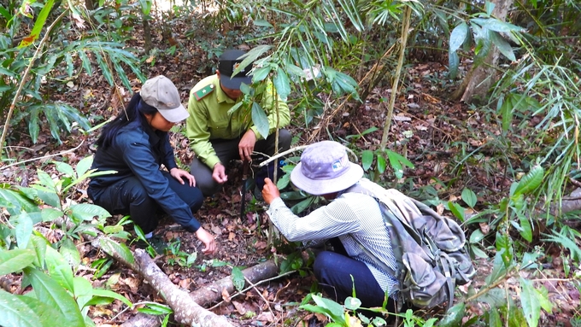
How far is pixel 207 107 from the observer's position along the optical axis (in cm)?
332

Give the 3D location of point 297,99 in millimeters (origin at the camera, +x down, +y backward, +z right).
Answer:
(-464, -3172, 53)

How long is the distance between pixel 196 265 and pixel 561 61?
9.40 feet

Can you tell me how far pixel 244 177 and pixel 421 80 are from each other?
104 inches

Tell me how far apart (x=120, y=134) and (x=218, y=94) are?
829 mm

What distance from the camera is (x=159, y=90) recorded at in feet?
8.71

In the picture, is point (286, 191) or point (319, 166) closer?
point (319, 166)

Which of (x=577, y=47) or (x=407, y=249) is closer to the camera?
(x=407, y=249)

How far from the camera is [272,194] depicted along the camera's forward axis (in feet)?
8.20

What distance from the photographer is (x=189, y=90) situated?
495cm

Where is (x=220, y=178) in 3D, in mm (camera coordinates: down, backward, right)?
(115, -3270, -526)

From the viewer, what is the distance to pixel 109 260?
280 centimetres

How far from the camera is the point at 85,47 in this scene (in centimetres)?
323

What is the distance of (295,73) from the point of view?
2.07 m

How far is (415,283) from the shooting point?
2082 mm

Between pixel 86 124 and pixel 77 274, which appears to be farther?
pixel 86 124

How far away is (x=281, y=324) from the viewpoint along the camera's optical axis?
7.95 feet

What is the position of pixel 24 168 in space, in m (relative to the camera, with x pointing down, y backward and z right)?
(0.04, -3.02, -1.84)

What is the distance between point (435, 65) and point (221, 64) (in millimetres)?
3150

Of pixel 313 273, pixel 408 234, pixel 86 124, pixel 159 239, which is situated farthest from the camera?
pixel 86 124

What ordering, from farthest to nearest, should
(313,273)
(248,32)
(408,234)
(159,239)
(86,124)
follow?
(248,32)
(86,124)
(159,239)
(313,273)
(408,234)

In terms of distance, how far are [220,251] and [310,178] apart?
112 centimetres

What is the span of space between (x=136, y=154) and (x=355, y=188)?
1.37 metres
